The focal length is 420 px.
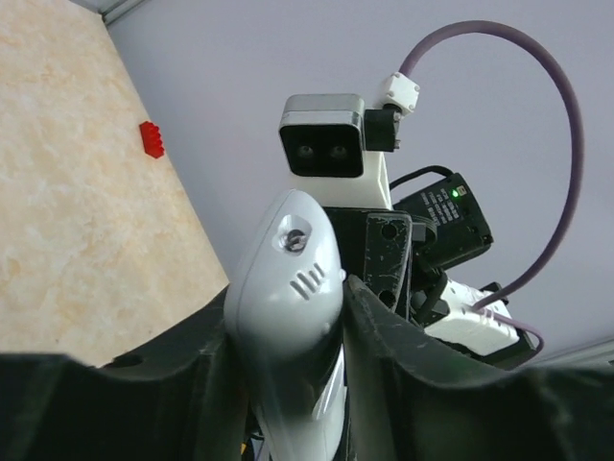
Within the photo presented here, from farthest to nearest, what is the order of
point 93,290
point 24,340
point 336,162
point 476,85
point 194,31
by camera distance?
point 194,31 → point 476,85 → point 93,290 → point 24,340 → point 336,162

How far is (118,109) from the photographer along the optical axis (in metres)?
0.72

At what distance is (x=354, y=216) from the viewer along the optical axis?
8.65 inches

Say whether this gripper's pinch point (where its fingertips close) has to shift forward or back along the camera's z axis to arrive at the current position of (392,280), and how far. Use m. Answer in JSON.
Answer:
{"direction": "forward", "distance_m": 0.052}

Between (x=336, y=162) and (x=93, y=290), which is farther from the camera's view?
(x=93, y=290)

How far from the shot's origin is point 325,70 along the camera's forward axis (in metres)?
0.80

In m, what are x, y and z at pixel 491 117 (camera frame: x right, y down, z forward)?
(0.337, -0.206, 0.763)

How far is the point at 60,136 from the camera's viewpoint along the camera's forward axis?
56.5 centimetres

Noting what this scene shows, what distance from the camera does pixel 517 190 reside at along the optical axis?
77.8 cm

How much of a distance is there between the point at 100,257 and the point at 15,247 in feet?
0.38

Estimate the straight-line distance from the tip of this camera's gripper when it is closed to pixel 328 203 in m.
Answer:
0.10

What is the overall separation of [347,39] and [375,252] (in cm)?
69.0

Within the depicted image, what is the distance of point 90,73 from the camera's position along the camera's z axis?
27.23 inches

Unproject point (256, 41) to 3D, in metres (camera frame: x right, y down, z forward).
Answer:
(-0.100, -0.374, 0.817)

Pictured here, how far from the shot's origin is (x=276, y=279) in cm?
9.8

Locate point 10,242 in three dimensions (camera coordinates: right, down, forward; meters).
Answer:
(-0.318, 0.013, 0.432)

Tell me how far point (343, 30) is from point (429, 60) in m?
0.17

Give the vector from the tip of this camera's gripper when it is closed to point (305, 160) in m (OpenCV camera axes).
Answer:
(0.003, -0.057, 0.077)

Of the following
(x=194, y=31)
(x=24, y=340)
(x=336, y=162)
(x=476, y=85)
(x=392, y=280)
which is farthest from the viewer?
(x=194, y=31)

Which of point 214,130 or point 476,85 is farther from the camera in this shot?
point 214,130

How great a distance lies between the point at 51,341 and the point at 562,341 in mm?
864

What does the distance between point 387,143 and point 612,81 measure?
28.61 inches

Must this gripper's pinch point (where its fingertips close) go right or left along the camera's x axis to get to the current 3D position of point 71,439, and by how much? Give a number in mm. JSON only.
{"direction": "left", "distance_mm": 17}

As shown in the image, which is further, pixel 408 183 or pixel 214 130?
pixel 214 130

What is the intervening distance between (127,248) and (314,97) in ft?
1.58

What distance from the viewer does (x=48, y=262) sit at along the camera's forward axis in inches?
18.35

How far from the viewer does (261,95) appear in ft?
2.73
